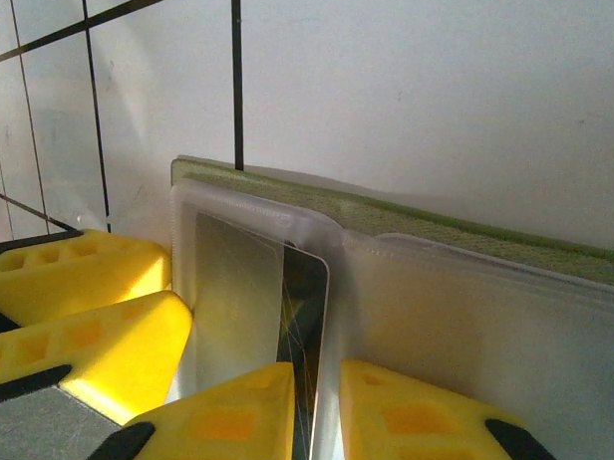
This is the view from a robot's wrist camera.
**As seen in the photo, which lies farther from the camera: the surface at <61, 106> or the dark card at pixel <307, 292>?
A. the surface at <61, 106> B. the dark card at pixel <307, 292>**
A. the surface at <61, 106>

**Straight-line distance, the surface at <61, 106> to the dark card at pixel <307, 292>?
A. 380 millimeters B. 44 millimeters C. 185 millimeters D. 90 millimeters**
C. 185 millimeters

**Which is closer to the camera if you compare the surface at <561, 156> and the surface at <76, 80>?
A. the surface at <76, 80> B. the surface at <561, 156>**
B. the surface at <561, 156>

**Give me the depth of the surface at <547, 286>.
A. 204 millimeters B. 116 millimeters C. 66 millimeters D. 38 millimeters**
C. 66 millimeters

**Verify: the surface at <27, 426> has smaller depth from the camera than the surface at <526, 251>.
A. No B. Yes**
A. No

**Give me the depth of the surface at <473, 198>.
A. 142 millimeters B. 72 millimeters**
B. 72 millimeters

